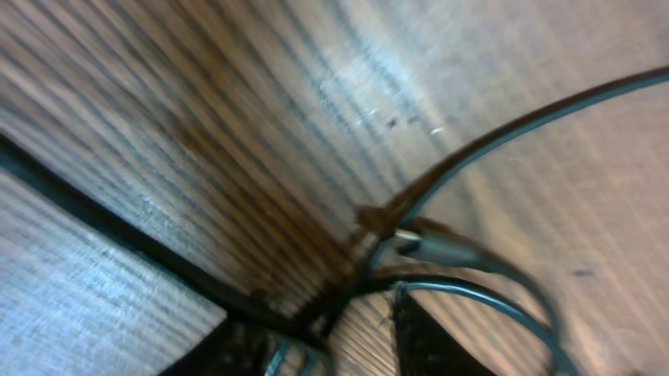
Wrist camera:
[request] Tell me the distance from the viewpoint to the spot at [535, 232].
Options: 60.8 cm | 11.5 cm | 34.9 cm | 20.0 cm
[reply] 11.5 cm
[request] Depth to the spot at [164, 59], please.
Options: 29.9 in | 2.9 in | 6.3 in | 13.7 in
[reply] 2.9 in
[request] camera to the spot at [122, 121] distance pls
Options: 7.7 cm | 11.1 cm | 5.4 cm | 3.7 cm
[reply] 7.7 cm
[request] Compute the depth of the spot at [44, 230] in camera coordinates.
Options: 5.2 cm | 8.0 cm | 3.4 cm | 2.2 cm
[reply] 8.0 cm
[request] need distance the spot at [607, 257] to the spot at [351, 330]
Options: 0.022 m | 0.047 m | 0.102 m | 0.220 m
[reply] 0.102 m
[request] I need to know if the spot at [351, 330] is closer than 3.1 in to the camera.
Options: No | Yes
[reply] No
